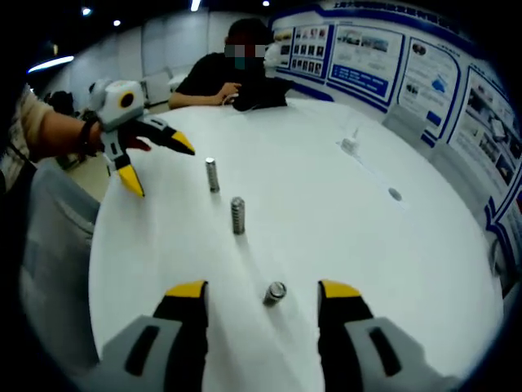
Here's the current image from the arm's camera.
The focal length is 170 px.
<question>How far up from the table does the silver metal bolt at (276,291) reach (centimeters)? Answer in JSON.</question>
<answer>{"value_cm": 6}</answer>
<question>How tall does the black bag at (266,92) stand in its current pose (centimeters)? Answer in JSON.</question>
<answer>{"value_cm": 11}</answer>
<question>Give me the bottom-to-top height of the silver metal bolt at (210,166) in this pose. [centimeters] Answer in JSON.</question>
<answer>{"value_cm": 6}</answer>
